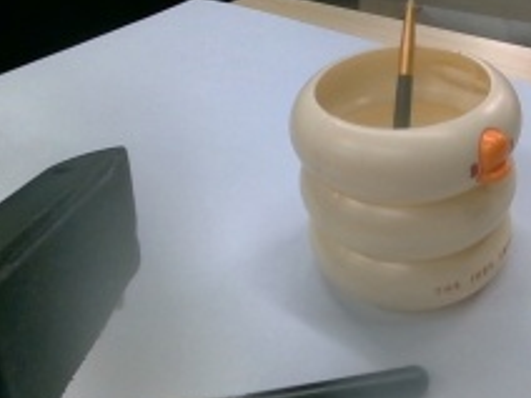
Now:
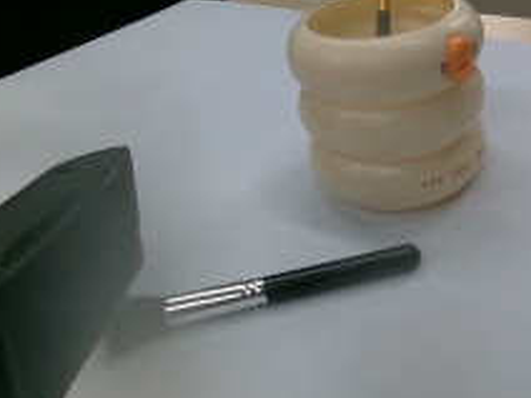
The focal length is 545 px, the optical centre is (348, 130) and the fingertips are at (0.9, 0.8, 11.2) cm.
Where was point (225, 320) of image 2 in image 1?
out of view
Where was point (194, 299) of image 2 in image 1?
out of view
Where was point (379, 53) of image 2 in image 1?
[398, 145]
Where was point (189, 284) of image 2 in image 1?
[158, 393]
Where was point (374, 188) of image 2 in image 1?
[380, 286]
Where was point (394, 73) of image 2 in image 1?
[414, 170]
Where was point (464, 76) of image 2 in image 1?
[497, 178]
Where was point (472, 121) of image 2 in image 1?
[499, 218]
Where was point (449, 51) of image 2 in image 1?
[482, 150]
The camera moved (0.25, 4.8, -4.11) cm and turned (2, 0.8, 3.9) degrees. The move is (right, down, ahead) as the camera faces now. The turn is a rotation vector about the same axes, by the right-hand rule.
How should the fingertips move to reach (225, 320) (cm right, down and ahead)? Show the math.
In image 1: out of view, so can't triangulate
Depth ≈ 25.1 cm
Right of the camera = (x - centre x) × depth / focal length = (225 - 348) × 25.1 / 545 = -5.7 cm
Down from the camera = (y - centre y) × depth / focal length = (320 - 130) × 25.1 / 545 = 8.8 cm
Offset = (right, down, depth) - fingertips = (-5.7, 8.8, 25.1) - (0.9, 0.8, 11.2) = (-6.6, 8.0, 13.9) cm
Is that point where the fingertips would close? no
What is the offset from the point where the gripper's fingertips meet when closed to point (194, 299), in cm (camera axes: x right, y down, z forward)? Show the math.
In image 1: out of view, so can't triangulate
Depth ≈ 25.2 cm
Right of the camera = (x - centre x) × depth / focal length = (194 - 348) × 25.2 / 545 = -7.1 cm
Down from the camera = (y - centre y) × depth / focal length = (299 - 130) × 25.2 / 545 = 7.8 cm
Offset = (right, down, depth) - fingertips = (-7.1, 7.8, 25.2) - (0.9, 0.8, 11.2) = (-8.0, 7.0, 14.0) cm
Is that point where the fingertips would close? no
